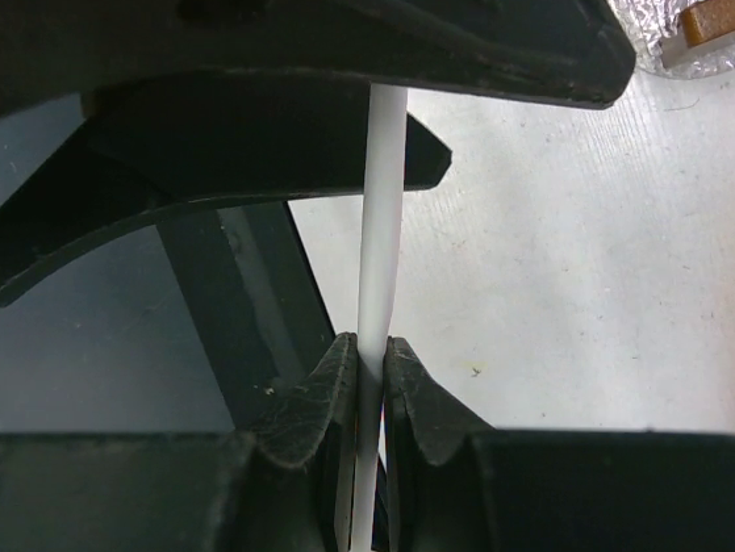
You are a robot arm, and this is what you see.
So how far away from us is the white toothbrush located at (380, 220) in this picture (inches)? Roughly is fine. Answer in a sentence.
It's about 5 in away.
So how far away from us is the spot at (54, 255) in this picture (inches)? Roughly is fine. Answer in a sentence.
It's about 4 in away.
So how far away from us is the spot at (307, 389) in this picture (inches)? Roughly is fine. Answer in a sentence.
It's about 4 in away.
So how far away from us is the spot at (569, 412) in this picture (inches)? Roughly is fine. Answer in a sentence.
It's about 15 in away.
